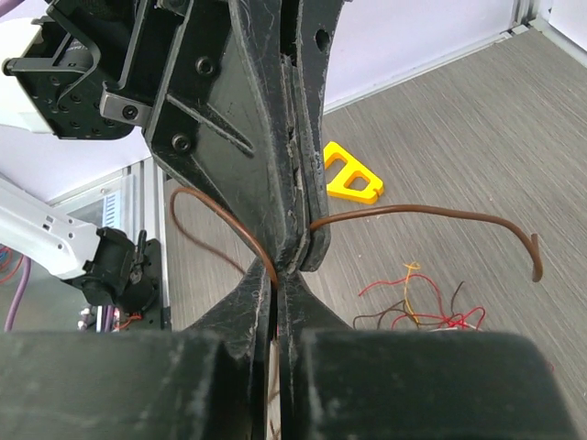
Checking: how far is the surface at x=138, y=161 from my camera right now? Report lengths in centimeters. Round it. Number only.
80
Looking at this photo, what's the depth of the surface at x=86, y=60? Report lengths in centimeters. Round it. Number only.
23
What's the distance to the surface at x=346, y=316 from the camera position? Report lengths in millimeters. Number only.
501
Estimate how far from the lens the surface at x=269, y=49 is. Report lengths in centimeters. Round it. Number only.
12
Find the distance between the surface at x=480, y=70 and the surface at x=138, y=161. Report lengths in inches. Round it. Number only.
26
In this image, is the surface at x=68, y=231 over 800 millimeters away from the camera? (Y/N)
N
